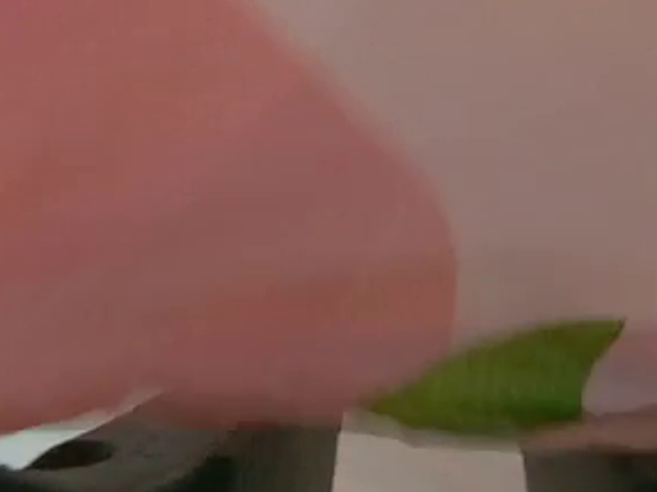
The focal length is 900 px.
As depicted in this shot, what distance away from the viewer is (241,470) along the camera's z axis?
77mm

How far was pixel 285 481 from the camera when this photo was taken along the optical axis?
0.096m

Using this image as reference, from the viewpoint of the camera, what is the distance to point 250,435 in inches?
3.33

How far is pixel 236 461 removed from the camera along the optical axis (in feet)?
0.248

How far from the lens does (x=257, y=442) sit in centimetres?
8.3

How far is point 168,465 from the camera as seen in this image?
72 mm
